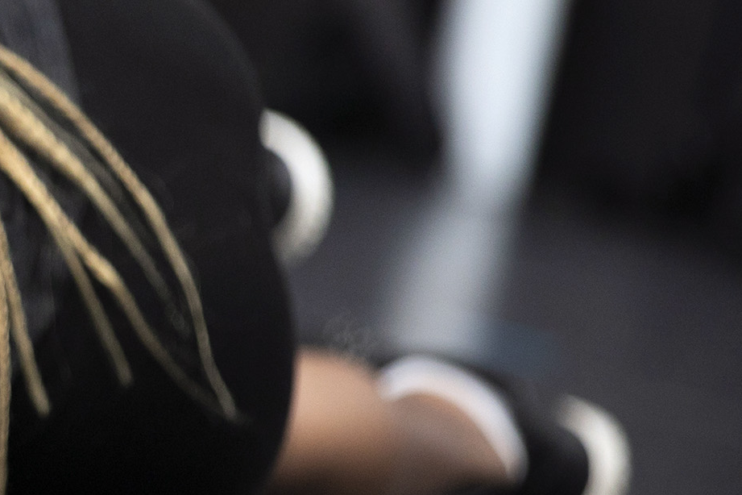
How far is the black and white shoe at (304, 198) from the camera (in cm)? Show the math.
Edges: (271, 110), (290, 268)
True size across the line of sight ≈ 6.9 cm
Apparent size = √((290 - 271)² + (268 - 110)²) = 159 px
Focal length ≈ 9870 px
Depth = focal length × true size / apparent size = 9870 × 6.9 / 159 = 428.3 cm
